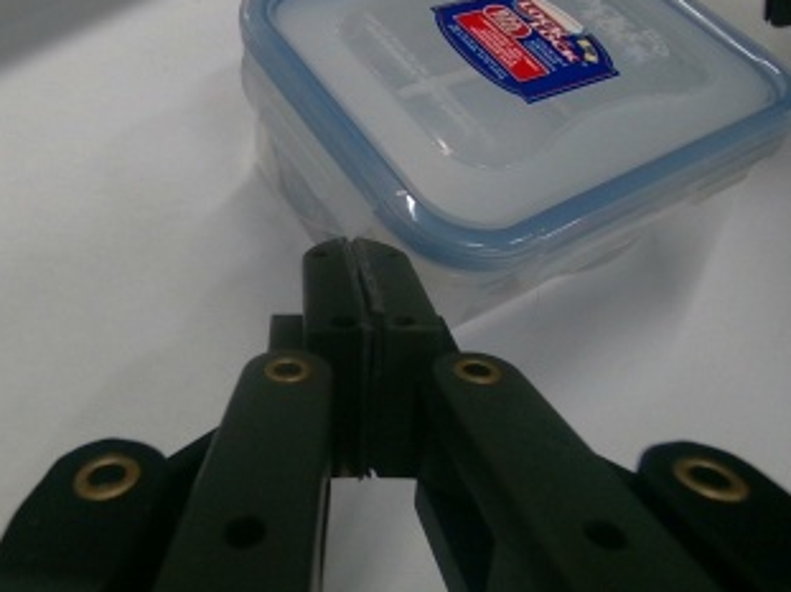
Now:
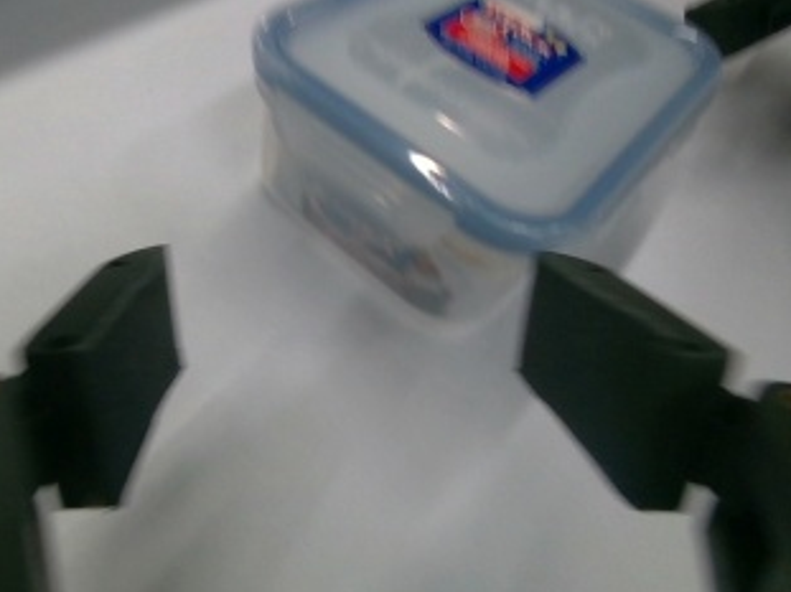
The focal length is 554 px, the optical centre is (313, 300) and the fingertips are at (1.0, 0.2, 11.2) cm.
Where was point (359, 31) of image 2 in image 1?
[360, 8]
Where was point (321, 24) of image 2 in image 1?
out of view
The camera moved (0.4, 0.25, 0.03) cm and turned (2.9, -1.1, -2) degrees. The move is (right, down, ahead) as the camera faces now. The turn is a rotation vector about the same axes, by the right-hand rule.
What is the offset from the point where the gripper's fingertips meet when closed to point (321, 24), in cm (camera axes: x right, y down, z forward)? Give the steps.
In image 1: out of view, so can't triangulate
Depth by eye ≈ 13.8 cm
Right of the camera = (x − centre x) × depth ÷ focal length = (321 − 313) × 13.8 ÷ 554 = 0.2 cm
Down from the camera = (y − centre y) × depth ÷ focal length = (24 − 300) × 13.8 ÷ 554 = -6.9 cm
From the fingertips = (right, down, depth) − fingertips = (0.2, -6.9, 13.8) − (1.0, 0.2, 11.2) = (-0.8, -7.1, 2.6) cm
Between the fingers? no
